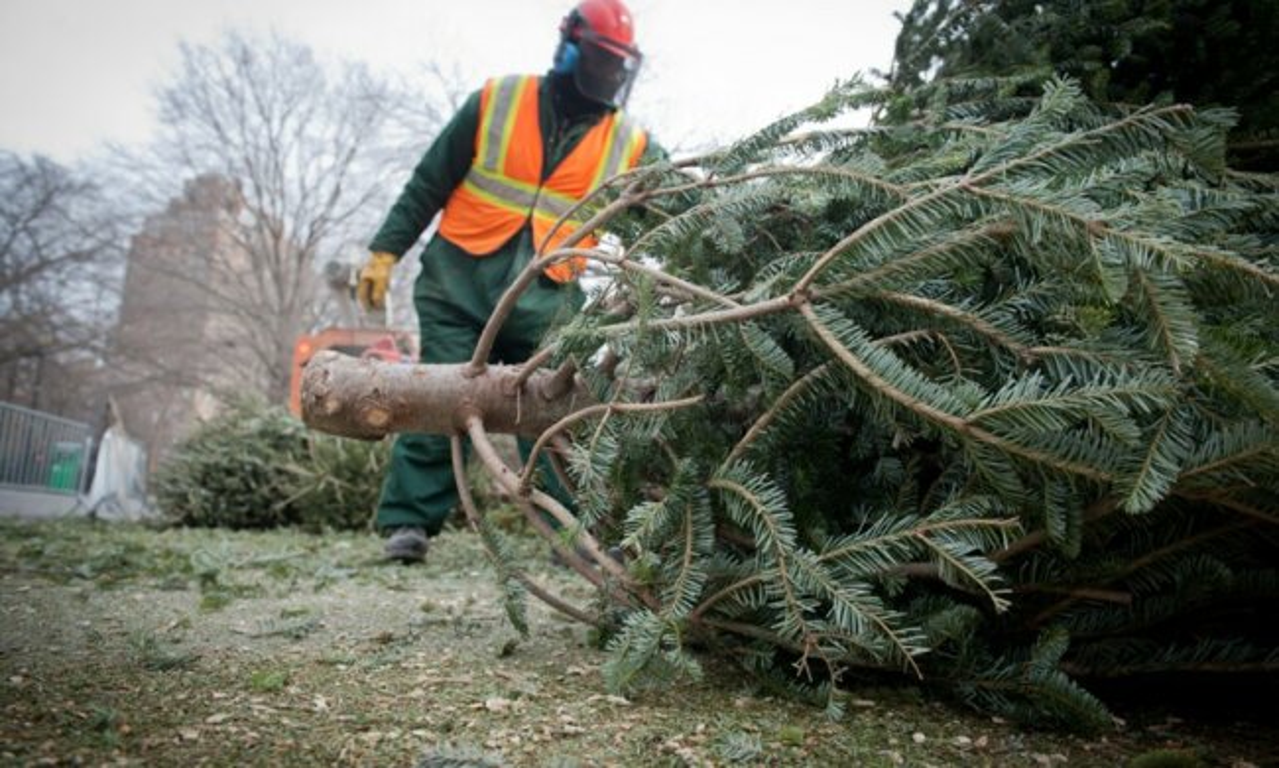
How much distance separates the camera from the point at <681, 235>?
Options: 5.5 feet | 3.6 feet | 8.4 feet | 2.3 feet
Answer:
5.5 feet
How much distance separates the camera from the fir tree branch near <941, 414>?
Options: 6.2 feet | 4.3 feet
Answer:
4.3 feet
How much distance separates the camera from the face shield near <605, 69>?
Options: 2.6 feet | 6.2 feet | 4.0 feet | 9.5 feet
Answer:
9.5 feet
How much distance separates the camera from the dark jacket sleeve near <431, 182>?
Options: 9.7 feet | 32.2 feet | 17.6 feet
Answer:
9.7 feet
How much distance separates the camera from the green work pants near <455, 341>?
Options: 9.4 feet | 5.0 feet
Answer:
9.4 feet
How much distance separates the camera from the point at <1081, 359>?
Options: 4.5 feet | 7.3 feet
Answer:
4.5 feet
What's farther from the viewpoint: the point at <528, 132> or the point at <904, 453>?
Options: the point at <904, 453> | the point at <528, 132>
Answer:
the point at <528, 132>
